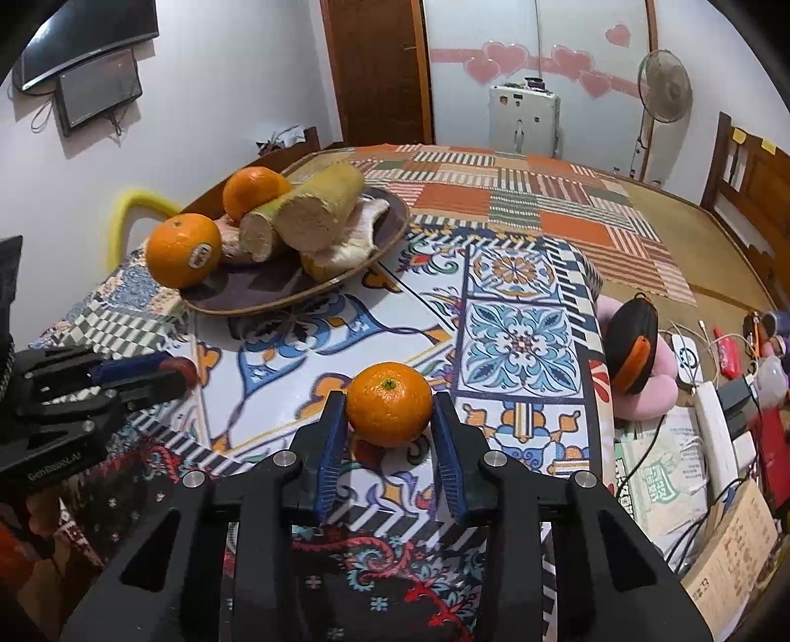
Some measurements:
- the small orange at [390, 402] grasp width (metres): 0.032
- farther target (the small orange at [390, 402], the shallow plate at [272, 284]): shallow plate
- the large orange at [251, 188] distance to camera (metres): 0.191
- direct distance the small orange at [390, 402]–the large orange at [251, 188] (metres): 0.184
